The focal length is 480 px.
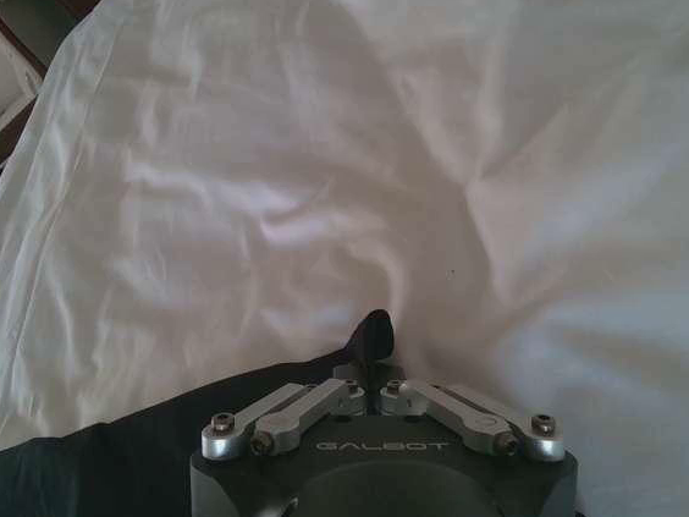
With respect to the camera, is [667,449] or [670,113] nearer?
[667,449]

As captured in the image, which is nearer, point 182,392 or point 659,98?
point 659,98

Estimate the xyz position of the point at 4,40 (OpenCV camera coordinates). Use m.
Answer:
(-1.697, -1.086, 2.368)

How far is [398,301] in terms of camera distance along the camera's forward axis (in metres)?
0.239

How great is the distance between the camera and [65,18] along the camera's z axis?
271.6cm

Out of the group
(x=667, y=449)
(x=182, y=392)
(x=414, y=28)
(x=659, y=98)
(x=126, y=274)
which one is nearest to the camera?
(x=667, y=449)

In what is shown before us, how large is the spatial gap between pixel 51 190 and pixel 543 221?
2.076 ft

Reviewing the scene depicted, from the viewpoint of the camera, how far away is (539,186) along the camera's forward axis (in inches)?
8.68

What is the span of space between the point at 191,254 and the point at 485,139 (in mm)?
231

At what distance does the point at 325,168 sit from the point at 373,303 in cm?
12.7

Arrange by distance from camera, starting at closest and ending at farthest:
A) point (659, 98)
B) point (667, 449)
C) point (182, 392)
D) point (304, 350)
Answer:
point (667, 449), point (659, 98), point (304, 350), point (182, 392)

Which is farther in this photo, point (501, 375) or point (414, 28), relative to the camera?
point (414, 28)

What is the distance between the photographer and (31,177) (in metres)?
0.752

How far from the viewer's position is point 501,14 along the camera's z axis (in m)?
0.298

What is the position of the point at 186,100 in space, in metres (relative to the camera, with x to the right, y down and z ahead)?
(-0.168, -0.167, 0.506)

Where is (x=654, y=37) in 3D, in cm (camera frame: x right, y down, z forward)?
(14.5, -10.3, 22.3)

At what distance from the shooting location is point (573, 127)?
22.3cm

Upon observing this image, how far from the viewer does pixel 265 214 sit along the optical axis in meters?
0.346

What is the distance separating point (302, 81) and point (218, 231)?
0.146m

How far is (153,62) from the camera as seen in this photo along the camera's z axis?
0.672 meters

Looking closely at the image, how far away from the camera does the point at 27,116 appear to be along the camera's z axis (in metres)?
1.401

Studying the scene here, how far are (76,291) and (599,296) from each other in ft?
1.365

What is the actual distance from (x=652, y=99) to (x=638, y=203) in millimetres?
54
